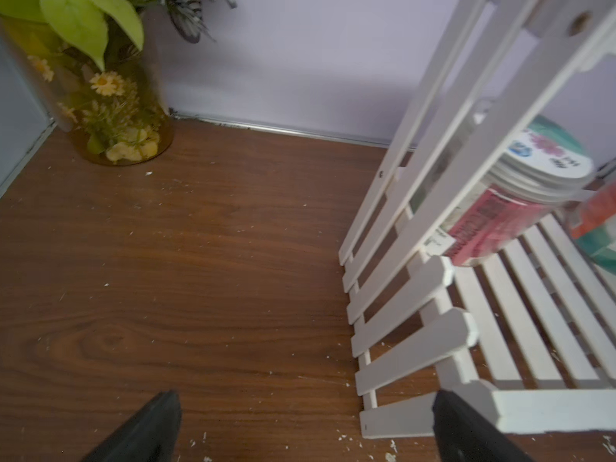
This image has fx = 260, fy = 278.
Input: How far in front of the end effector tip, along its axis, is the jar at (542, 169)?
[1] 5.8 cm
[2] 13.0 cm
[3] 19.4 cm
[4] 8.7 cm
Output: 4
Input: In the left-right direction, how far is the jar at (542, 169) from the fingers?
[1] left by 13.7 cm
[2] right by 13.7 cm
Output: 2
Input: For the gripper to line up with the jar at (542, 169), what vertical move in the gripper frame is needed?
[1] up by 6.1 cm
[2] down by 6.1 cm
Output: 1
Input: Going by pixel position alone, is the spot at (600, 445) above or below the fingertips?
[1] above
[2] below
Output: 2
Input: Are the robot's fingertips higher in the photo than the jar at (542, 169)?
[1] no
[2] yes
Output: 1
